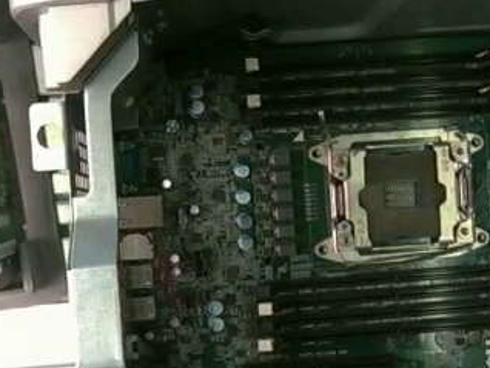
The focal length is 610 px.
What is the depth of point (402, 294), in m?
0.35
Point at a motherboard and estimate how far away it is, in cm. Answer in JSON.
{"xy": [379, 237], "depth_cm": 35.3}
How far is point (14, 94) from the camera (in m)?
0.36
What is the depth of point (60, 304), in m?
0.37
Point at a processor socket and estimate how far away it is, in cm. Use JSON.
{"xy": [401, 184], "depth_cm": 35.3}
